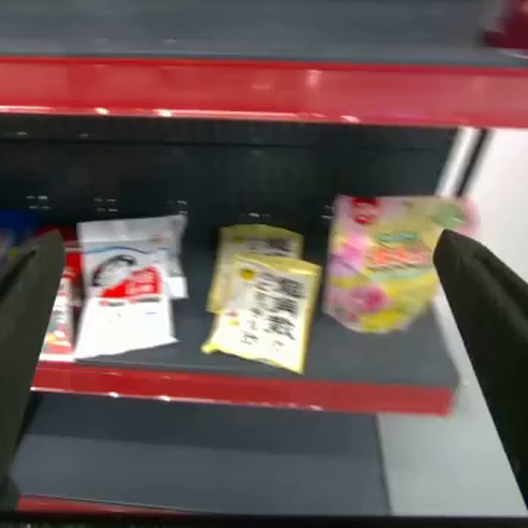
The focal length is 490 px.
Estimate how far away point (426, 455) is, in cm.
114.3
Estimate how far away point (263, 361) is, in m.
0.656
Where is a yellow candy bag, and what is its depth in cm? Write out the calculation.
Position in the image: (264, 316)
Opposite edges: (222, 299), (309, 319)
Size in the image = √((309 - 222)² + (319 - 299)²) = 89 px
Physical size ≈ 12.8 cm
Distance = focal length · physical size / size in the image = 490 · 12.8 / 89 = 70.5 cm
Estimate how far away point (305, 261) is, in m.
0.803
